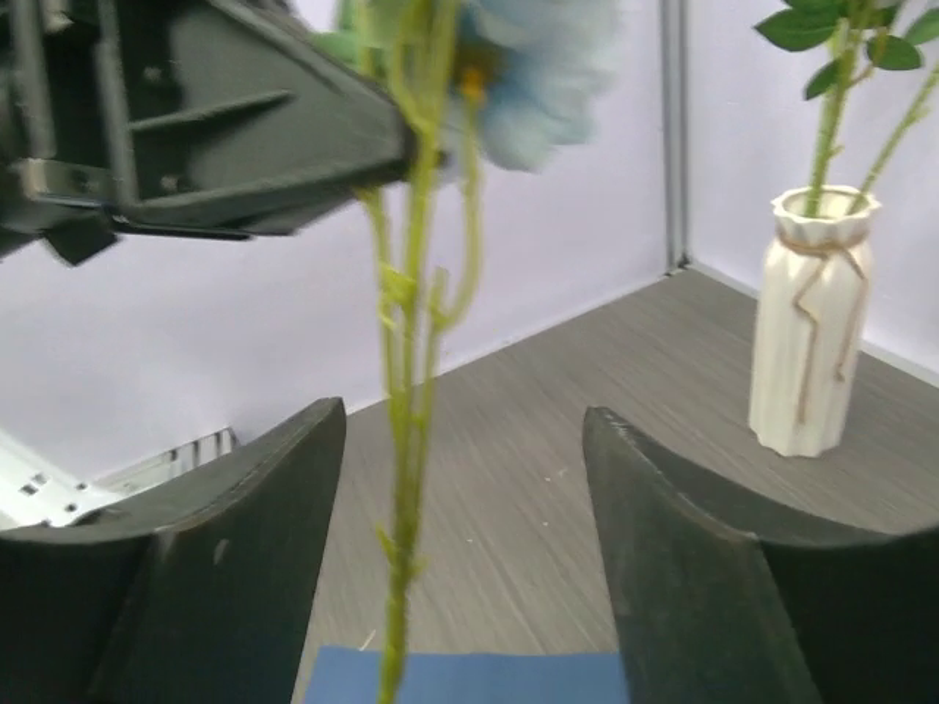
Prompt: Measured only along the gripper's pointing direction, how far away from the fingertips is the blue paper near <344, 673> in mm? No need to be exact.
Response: Looks like 12 mm.

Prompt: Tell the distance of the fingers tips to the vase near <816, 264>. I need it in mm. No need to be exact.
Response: That's about 395 mm.

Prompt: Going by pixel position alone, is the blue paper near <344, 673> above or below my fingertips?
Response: In the frame, the blue paper near <344, 673> is below the fingertips.

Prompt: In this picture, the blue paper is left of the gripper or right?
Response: Going by the photo, left.

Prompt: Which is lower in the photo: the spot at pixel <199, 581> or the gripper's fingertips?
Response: The spot at pixel <199, 581> is lower in the photo.

